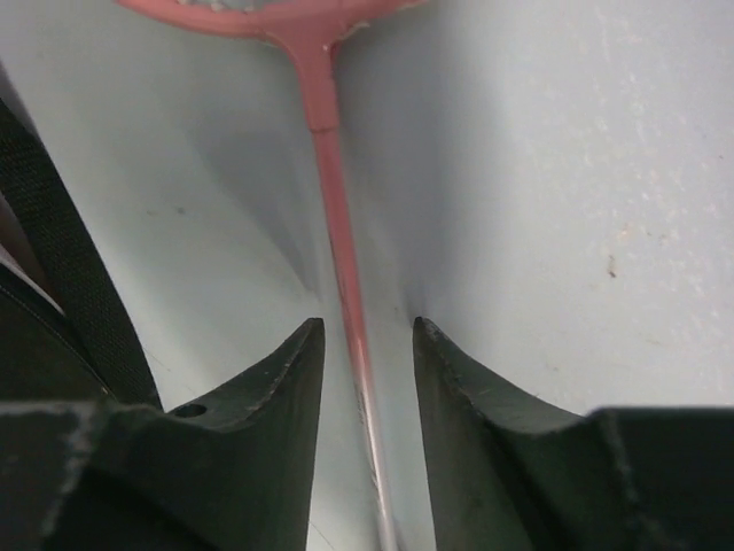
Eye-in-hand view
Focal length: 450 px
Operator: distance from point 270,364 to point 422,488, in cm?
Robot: approx. 12.3 cm
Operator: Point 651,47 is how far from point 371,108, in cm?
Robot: approx. 7.3 cm
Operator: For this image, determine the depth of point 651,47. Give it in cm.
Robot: approx. 10.8 cm
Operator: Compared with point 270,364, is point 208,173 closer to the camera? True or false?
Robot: false
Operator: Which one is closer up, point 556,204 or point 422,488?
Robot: point 556,204
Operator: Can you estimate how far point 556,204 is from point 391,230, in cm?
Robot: approx. 5.0 cm
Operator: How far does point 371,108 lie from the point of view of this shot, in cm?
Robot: approx. 13.0 cm
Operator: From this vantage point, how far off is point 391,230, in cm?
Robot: approx. 14.4 cm
